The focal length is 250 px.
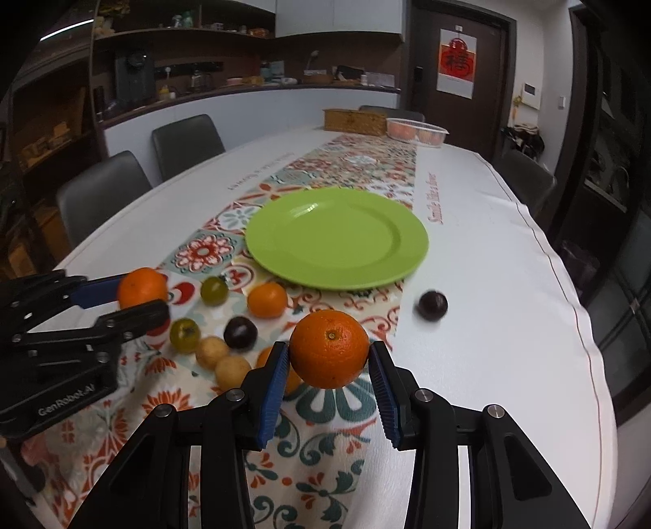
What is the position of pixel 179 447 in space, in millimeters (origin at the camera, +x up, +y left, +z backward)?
(-50, 45, -52)

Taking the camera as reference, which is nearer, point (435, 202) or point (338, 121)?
point (435, 202)

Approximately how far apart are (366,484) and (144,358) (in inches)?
8.16

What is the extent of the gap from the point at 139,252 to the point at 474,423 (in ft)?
1.350

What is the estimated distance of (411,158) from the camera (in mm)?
644

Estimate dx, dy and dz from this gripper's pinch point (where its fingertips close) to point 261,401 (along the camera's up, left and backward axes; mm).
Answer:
(-3, 23, 57)

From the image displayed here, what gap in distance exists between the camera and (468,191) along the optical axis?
48.4cm

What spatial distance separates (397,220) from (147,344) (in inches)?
12.91

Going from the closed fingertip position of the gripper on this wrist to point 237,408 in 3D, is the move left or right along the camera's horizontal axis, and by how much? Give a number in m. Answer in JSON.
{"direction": "left", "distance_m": 0.030}

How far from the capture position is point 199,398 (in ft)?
0.513

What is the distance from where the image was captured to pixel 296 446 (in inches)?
5.42

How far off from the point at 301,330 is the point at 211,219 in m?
0.316

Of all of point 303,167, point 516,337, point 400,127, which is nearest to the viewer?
point 516,337

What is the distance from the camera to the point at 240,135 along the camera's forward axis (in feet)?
4.345

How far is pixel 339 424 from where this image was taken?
0.494ft

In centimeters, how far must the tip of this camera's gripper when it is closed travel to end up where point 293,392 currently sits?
6.5

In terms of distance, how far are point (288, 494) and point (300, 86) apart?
7.404 ft

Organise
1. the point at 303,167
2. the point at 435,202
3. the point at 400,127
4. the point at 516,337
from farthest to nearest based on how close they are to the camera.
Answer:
the point at 400,127 > the point at 303,167 > the point at 435,202 > the point at 516,337

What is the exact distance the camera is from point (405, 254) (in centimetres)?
26.6

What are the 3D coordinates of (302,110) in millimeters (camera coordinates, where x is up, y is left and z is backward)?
(1398, 220, -1718)

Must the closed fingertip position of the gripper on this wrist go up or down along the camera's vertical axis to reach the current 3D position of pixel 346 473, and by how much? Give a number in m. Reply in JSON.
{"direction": "down", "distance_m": 0.087}

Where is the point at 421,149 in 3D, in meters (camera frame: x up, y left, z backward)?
(0.463, -0.325, -0.761)

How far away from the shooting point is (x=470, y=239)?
327 mm

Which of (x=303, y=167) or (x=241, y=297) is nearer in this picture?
(x=241, y=297)

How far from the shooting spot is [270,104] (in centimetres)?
147.4

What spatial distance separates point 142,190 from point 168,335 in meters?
0.834

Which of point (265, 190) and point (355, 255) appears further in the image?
point (265, 190)
